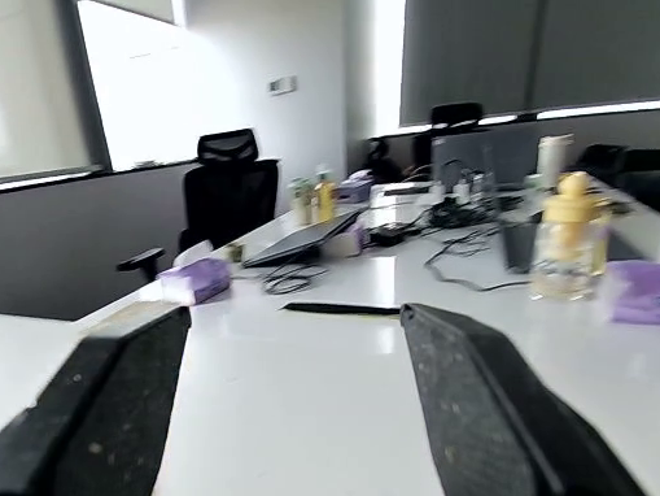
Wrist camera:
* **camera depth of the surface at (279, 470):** 13.4in
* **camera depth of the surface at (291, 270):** 35.2in
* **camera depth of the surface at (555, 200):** 25.1in
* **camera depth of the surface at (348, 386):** 18.1in
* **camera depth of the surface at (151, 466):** 2.9in
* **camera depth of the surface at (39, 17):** 64.4in
